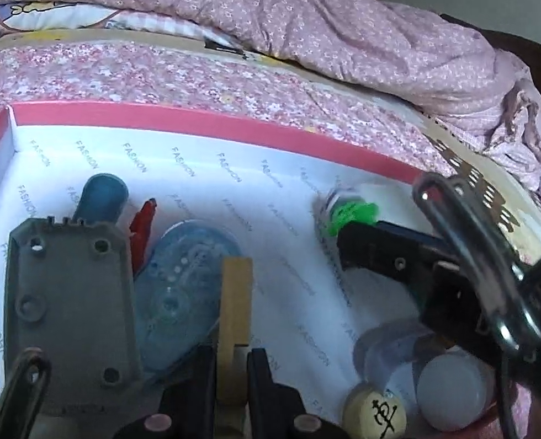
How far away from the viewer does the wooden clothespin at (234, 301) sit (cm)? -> Depth: 11.7 centimetres.
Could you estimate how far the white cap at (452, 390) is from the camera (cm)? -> About 13.0 centimetres from the camera.
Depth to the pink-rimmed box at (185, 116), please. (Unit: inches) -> About 6.7 inches.
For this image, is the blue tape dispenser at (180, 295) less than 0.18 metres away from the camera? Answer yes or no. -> yes
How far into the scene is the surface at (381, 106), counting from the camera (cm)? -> The surface at (381, 106) sits about 54.4 centimetres away.
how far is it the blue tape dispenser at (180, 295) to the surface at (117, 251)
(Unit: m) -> About 0.029 metres apart.
